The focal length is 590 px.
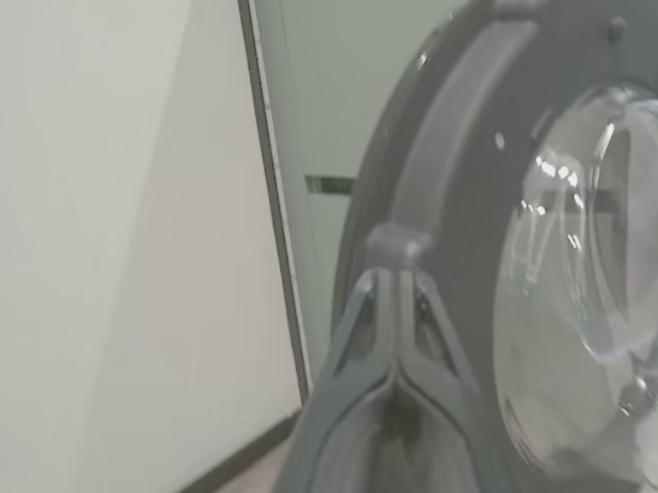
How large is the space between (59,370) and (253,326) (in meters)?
0.332

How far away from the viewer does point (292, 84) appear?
0.970 meters

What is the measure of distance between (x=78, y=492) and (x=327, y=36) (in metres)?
0.775

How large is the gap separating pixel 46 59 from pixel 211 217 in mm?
336

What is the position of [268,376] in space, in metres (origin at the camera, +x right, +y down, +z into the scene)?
(-0.111, 0.248, 1.171)

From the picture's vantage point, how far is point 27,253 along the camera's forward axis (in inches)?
32.51

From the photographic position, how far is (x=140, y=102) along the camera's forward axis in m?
0.891

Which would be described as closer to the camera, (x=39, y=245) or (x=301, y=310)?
(x=39, y=245)

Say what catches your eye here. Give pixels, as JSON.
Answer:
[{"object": "door", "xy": [558, 281]}]

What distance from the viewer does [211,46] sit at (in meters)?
0.951

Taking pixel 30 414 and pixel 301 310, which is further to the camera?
pixel 301 310

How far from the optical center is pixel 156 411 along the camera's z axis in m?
1.015

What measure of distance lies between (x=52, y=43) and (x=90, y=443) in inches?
22.54

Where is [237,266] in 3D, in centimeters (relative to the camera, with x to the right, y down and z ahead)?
(-15.6, 3.3, 106.9)

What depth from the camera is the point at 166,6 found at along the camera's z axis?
88.9cm

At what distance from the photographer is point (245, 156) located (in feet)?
3.408

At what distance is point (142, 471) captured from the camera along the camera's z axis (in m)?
1.018

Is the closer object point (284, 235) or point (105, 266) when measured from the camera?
point (105, 266)
